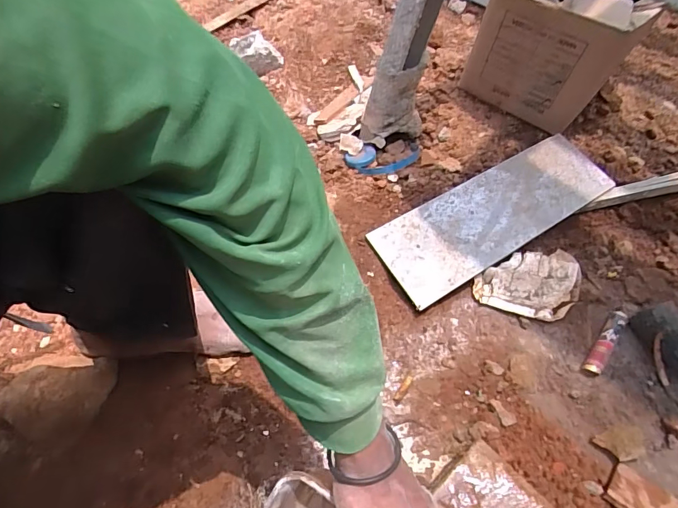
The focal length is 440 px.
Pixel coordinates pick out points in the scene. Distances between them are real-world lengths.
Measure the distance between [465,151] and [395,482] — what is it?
2.149 ft

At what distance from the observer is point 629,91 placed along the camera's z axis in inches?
36.27

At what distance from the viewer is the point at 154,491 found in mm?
511

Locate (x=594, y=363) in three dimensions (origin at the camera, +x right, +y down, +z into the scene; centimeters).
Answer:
(36.6, 15.7, 63.3)

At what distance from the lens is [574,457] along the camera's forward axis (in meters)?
0.56

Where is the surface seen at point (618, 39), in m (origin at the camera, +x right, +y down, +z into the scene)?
(0.429, -0.329, 0.677)

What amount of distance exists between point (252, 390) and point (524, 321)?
1.363 ft

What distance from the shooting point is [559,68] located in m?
0.74

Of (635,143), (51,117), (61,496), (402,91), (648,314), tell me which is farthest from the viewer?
(635,143)

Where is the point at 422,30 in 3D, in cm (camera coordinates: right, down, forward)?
(12.4, -33.4, 65.7)

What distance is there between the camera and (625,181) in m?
0.79

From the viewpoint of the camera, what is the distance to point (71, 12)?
0.428ft

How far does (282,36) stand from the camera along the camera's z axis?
0.99 metres

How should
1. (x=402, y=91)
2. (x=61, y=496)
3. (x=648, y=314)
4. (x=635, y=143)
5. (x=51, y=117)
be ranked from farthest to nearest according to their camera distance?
(x=635, y=143) → (x=402, y=91) → (x=648, y=314) → (x=61, y=496) → (x=51, y=117)

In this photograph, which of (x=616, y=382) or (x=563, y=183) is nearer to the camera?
(x=616, y=382)

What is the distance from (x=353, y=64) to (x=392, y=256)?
1.464ft

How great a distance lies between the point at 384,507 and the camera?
1.001ft

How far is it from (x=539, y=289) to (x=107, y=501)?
640mm

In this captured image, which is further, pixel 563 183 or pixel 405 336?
pixel 563 183

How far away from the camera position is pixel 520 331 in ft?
2.19

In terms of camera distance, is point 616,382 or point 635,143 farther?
point 635,143

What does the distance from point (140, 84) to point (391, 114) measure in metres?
0.64

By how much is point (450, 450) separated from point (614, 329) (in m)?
0.31
